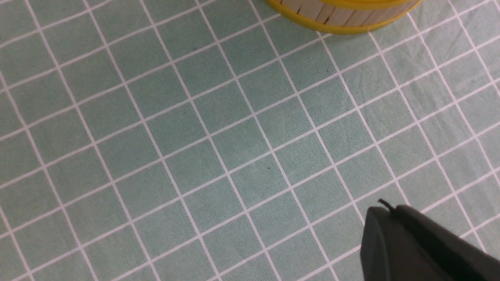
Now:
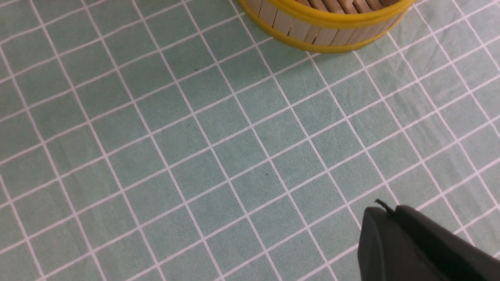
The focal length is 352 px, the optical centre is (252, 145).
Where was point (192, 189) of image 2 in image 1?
[188, 182]
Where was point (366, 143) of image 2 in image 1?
[377, 137]
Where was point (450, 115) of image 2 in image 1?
[469, 108]
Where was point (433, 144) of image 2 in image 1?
[448, 139]
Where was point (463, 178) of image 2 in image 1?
[478, 177]
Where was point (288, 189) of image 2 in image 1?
[291, 185]
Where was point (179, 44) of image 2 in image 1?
[176, 20]
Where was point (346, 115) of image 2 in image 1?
[357, 105]
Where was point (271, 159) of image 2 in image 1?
[274, 151]
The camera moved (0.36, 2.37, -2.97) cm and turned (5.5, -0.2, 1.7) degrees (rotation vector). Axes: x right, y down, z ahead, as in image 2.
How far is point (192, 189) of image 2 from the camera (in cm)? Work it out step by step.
Match in image 1: (188, 182)
Lens distortion: small
Without the rotation = (188, 182) rotated by (-5.5, 0.2, -1.7) degrees = (190, 218)
Parallax in y = 218 - 189 = 29 px
Pixels from centre = 218 - 145 = 73 px
Depth = (focal length * move down - pixels from centre * move ahead) / parallax = (352 * 2.37 - 73 * (-2.97)) / 29 = (834.24 - (-216.81)) / 29 = 1051.05 / 29 = 36.2 cm
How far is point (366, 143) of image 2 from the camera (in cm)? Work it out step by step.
Match in image 1: (377, 137)
Lens distortion: small
Without the rotation = (377, 137) rotated by (-5.5, 0.2, -1.7) degrees = (379, 167)
Parallax in y = 167 - 143 = 24 px
Pixels from centre = 167 - 145 = 22 px
Depth = (focal length * move down - pixels from centre * move ahead) / parallax = (352 * 2.37 - 22 * (-2.97)) / 24 = (834.24 - (-65.34)) / 24 = 899.58 / 24 = 37.5 cm
